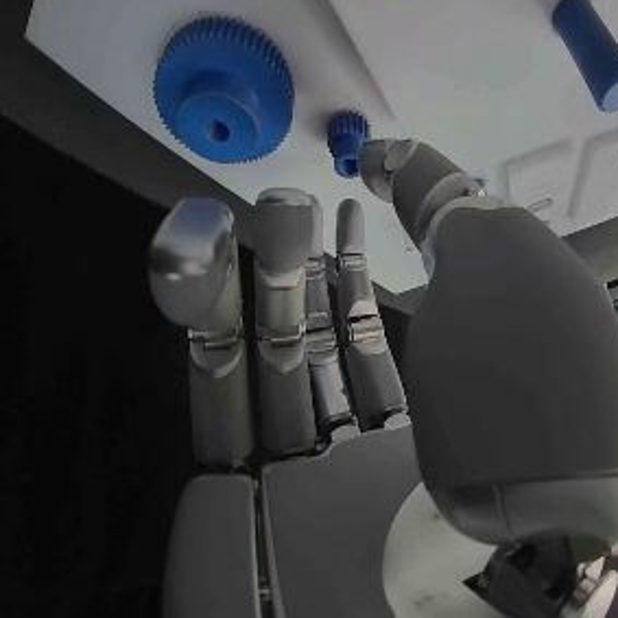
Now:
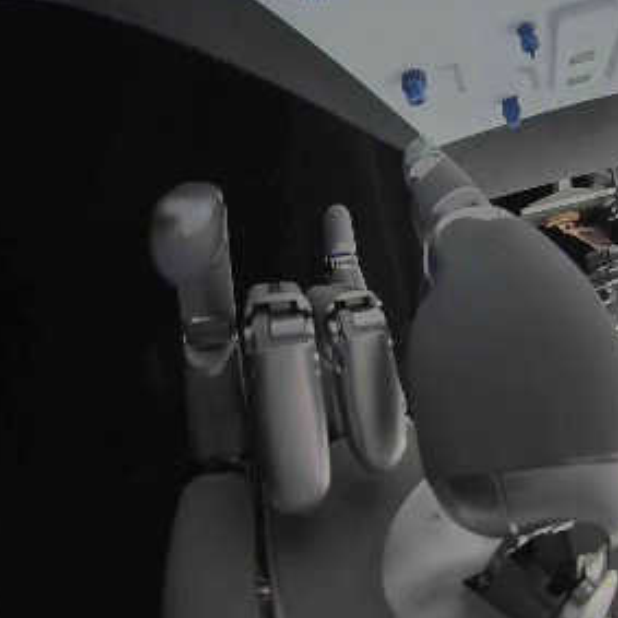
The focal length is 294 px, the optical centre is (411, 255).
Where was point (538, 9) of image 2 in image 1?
[486, 166]
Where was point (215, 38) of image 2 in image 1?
[149, 186]
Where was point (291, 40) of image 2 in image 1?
[224, 197]
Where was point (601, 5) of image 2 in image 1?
[555, 152]
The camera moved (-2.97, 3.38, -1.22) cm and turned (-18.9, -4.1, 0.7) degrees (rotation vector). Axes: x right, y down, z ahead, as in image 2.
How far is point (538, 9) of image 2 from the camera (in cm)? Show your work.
In image 1: (486, 166)
Lens distortion: too large to triangulate
Depth by eye ≈ 17.1 cm
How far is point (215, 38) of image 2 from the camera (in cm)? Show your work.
In image 1: (149, 186)
Lens distortion: too large to triangulate
Depth by eye ≈ 14.5 cm
